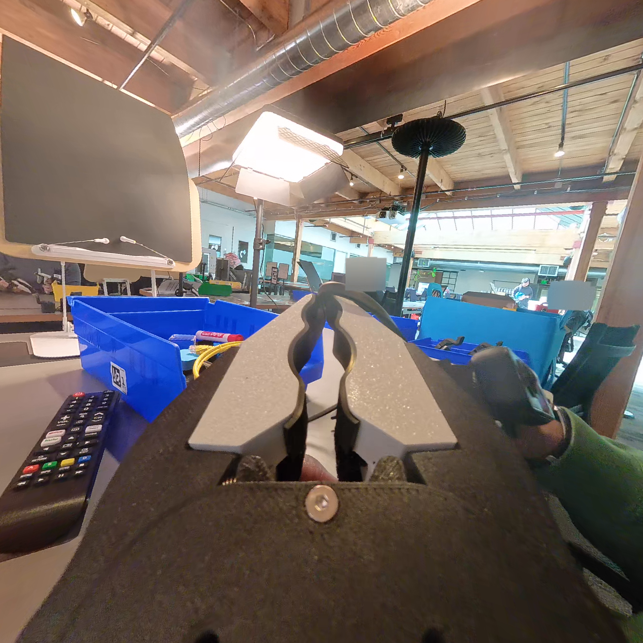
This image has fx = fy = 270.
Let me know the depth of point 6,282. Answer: 5.3 ft.
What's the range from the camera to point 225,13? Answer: 8.6 ft.
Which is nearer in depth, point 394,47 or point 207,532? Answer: Point 207,532.
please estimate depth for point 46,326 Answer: 4.5 ft.
